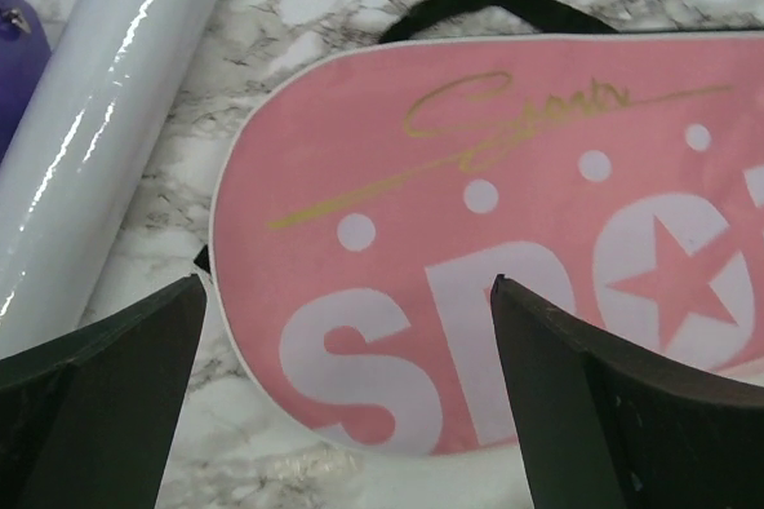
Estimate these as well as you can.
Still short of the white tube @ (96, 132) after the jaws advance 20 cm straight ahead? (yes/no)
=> No
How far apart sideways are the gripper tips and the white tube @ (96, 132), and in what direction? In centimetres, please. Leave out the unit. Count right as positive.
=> -13.7
